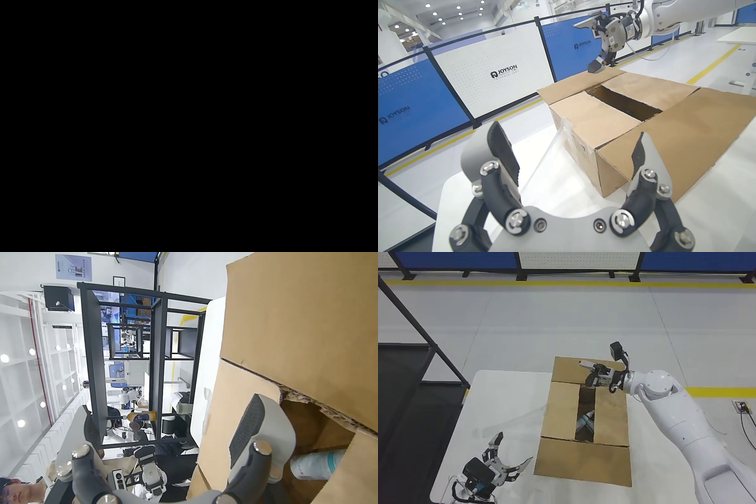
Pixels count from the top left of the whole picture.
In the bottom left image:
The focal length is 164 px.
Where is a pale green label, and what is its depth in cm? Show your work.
Position in the image: (316, 464)
Edge pixels: (317, 452), (321, 480)
Apparent span = sqrt((321 - 317)**2 + (480 - 452)**2) = 28 px
Actual span ~ 3.8 cm
Depth = focal length * actual span / apparent span = 164 * 3.8 / 28 = 22.3 cm
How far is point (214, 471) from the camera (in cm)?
28.2
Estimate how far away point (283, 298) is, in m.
0.13
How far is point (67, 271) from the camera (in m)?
3.19
